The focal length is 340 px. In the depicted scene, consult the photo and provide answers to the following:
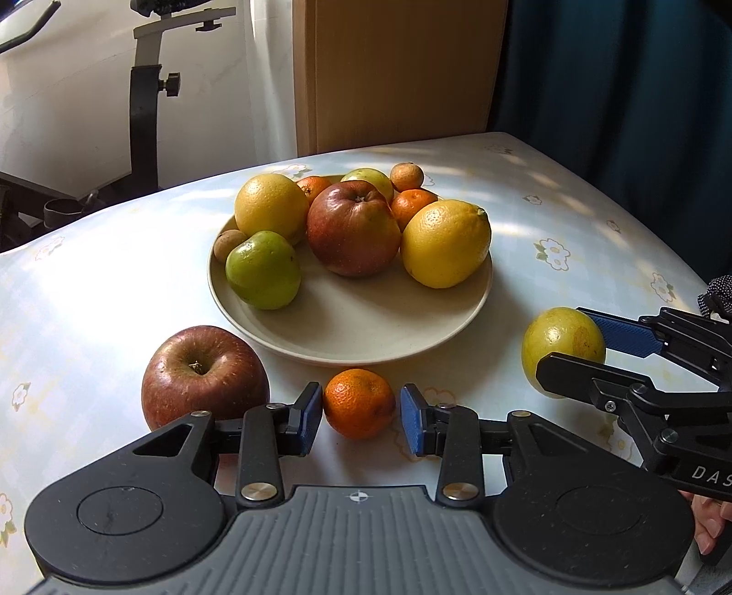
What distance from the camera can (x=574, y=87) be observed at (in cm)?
38.4

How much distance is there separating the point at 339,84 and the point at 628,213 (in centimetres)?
43.9

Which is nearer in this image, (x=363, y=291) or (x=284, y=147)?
(x=363, y=291)

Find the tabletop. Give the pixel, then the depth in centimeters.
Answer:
(572, 220), 32.3 centimeters

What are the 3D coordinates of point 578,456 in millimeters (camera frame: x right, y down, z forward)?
(52, 35, 63)

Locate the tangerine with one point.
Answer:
(359,403)

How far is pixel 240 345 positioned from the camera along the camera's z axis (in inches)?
5.89

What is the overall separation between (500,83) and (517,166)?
0.200 m

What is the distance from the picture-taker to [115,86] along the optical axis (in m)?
0.593

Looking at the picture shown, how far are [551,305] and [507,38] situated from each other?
47.5 centimetres

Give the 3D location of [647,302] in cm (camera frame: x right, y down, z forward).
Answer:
(27.9, -0.6, 24.3)

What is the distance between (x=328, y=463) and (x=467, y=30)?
1.817ft

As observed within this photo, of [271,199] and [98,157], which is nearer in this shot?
[271,199]

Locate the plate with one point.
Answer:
(320, 339)

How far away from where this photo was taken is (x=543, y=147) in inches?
19.59

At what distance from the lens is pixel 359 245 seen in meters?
0.208

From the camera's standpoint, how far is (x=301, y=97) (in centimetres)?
38.7

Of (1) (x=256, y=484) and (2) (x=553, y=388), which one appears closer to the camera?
(1) (x=256, y=484)

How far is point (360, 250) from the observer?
0.210 m

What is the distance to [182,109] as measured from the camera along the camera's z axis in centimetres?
75.7
